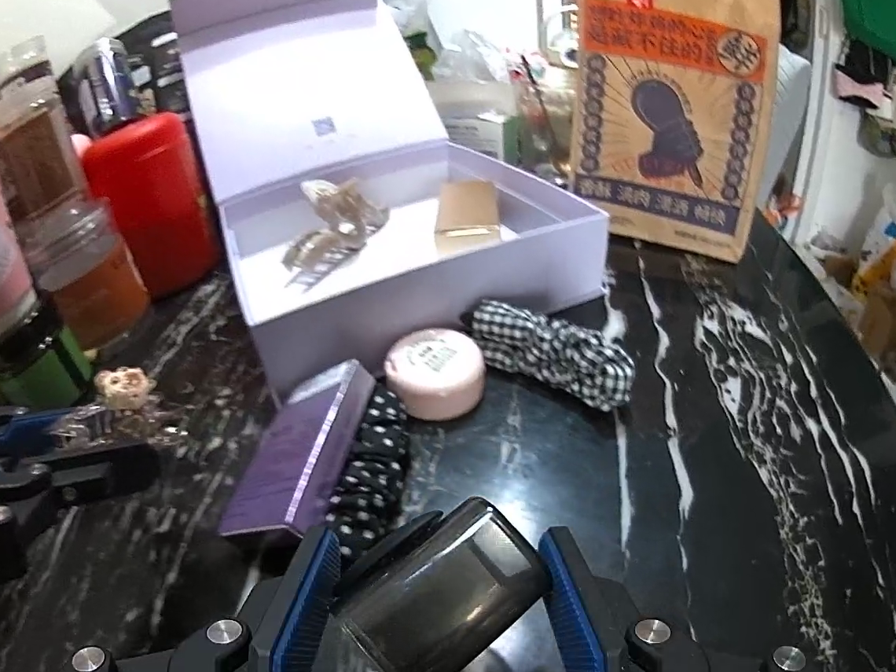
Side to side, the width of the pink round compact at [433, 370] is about five centimetres.
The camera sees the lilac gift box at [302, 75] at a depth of thirty-seven centimetres.
